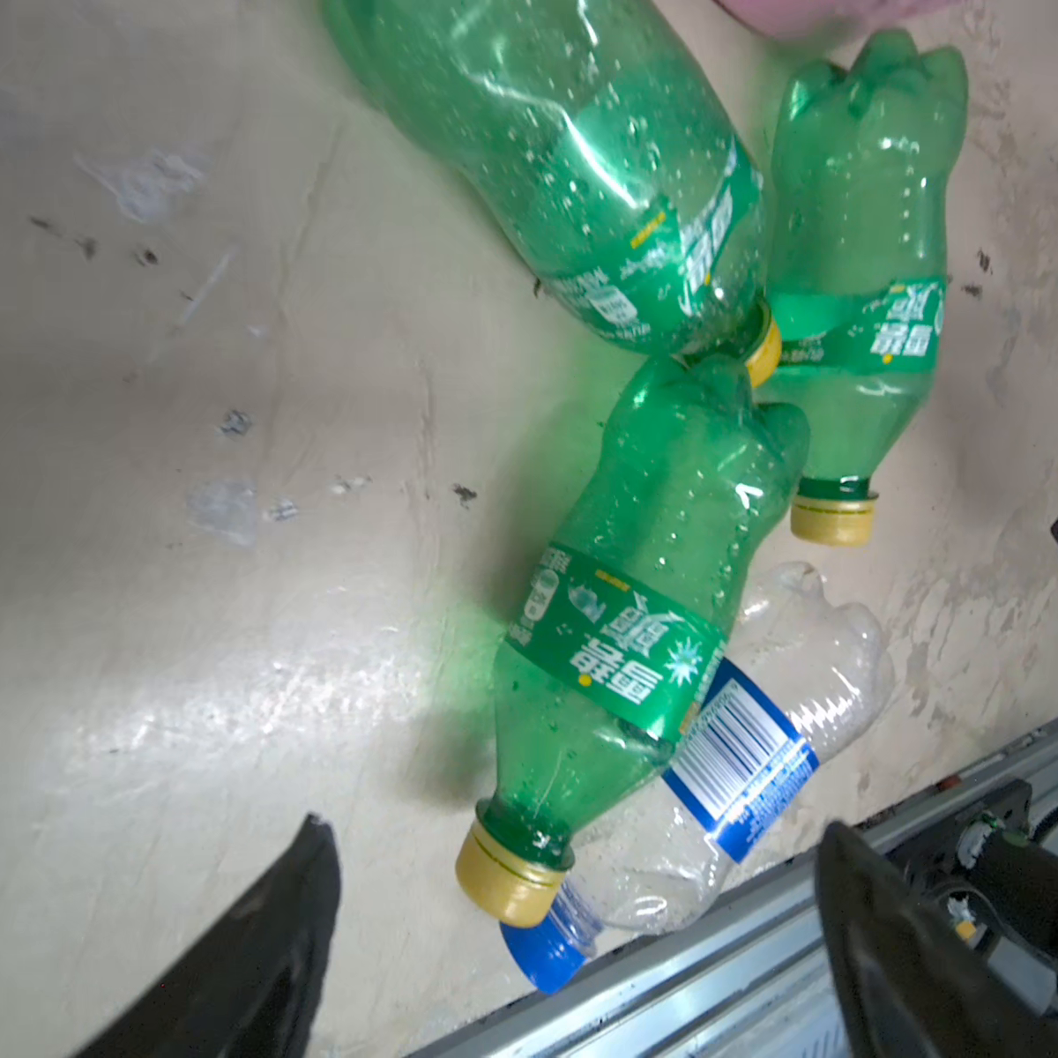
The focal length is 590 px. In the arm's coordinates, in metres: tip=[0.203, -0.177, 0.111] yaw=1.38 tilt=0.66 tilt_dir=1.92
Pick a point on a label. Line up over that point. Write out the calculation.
Label: pixel (606, 633)
Where the gripper would land: (382, 649)
Offset right in the picture ≈ 0.043 m
Offset up in the picture ≈ 0.011 m
Picture right, in the arm's axes = (cos(yaw), sin(yaw)) = (cos(1.38), sin(1.38)) = (0.190, 0.982)
Picture up, in the arm's axes = (-sin(yaw), cos(yaw)) = (-0.982, 0.190)
Move = offset right × picture right + offset up × picture up = 0.043 × (0.190, 0.982) + 0.011 × (-0.982, 0.190) = (-0.003, 0.044) m
New position = tip + move = (0.203, -0.177) + (-0.003, 0.044) = (0.200, -0.133) m
Distance to move = √((-0.003)² + 0.044²) = 0.044 m
Lined up already (within 0.02 m)? 0.044 ≥ 0.02, so no
